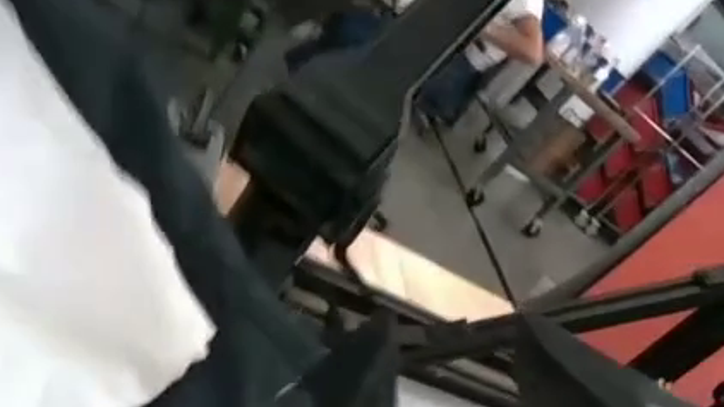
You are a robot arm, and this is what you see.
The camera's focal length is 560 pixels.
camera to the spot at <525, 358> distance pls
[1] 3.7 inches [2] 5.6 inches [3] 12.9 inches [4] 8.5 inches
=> 1
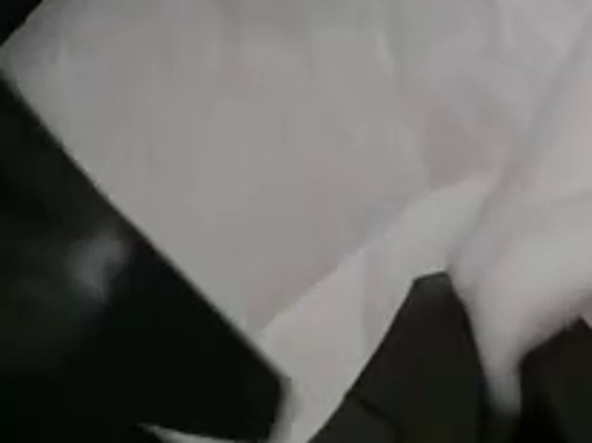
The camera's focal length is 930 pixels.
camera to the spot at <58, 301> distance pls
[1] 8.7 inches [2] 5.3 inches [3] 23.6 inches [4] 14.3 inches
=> 2
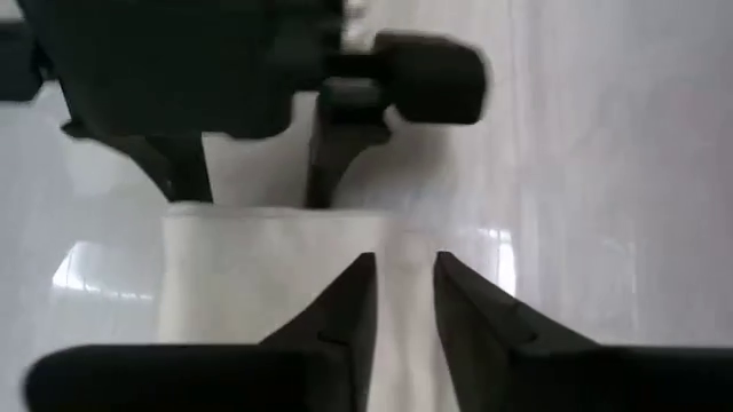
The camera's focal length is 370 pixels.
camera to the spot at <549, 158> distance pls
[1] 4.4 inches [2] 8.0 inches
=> 2
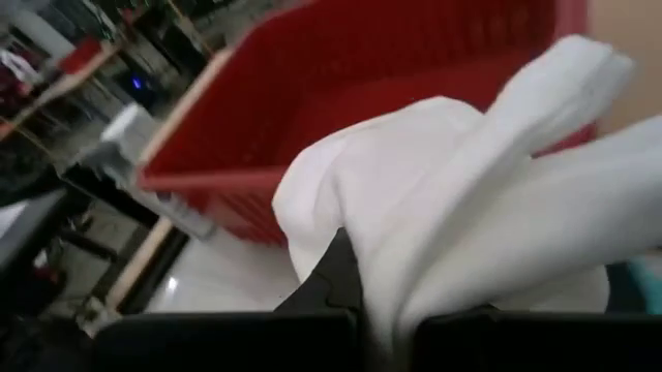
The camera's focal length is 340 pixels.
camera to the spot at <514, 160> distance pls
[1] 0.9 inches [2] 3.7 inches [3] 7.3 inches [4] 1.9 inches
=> 2
